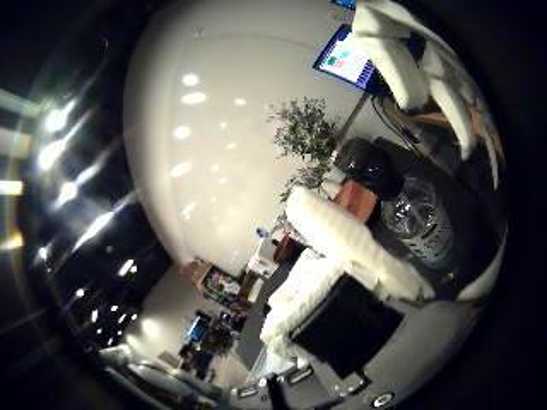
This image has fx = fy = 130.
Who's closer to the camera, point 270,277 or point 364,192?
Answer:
Point 364,192
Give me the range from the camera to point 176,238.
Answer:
2.444 m
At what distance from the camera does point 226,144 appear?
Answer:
0.848 m
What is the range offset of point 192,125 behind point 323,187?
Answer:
0.308 m
